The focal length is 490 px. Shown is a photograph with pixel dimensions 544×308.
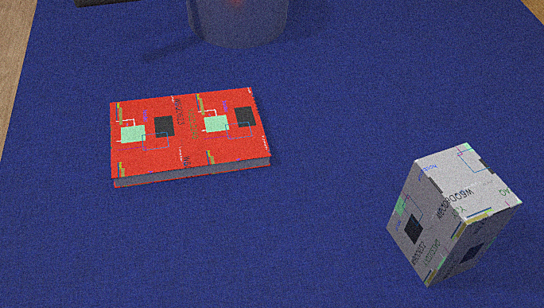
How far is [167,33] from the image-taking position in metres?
0.786

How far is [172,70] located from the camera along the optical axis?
726mm

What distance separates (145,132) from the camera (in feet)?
2.016

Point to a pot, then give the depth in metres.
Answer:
[215, 8], 0.719 metres

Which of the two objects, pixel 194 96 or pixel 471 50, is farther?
pixel 471 50

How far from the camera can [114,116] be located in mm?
630

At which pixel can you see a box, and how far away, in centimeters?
[450,212], 44.1 centimeters

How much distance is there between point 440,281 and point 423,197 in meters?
0.108

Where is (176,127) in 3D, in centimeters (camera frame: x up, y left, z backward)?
(3.4, 12.2, -62.3)

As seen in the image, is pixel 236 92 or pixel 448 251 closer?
pixel 448 251

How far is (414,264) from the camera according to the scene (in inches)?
20.67

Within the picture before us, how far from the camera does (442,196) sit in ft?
1.460

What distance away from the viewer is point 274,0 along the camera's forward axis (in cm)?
72.9

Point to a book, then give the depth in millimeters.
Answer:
[185, 137], 613 millimeters

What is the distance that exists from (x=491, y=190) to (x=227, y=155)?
29.9 cm

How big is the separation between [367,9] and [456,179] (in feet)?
1.632

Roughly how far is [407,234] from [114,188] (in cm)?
34.0

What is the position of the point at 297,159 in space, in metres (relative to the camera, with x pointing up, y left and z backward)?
(-0.007, -0.032, -0.624)

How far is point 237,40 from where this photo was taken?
758mm
